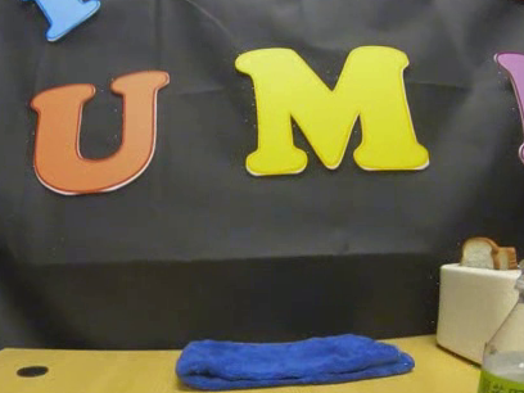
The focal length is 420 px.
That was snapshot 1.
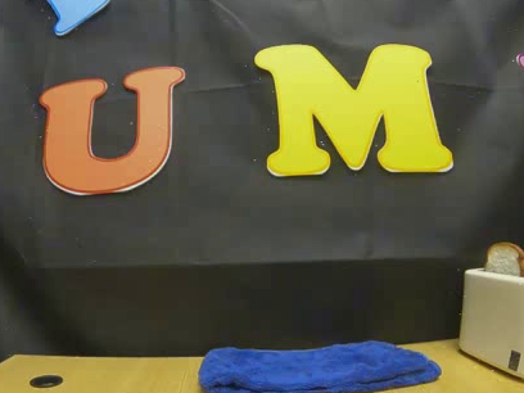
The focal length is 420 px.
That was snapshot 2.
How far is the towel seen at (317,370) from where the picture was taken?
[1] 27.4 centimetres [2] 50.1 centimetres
2
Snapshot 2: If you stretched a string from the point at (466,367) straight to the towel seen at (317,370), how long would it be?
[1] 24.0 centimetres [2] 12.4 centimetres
1
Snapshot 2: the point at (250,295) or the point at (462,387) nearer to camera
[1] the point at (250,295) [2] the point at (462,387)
2
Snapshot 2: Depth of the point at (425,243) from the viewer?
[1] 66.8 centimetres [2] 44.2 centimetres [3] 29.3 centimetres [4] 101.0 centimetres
1
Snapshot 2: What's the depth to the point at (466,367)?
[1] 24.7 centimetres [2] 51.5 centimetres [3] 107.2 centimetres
2
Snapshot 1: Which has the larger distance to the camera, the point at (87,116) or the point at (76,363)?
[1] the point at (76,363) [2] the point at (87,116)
2
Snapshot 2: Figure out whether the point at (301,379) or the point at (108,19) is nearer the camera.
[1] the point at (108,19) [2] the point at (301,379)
2
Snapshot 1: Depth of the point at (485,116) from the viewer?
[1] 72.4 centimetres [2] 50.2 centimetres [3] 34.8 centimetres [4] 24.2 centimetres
1
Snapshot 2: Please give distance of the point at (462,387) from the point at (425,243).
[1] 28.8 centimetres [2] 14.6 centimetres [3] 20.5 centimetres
1
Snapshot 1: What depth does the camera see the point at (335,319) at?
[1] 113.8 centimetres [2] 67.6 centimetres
2
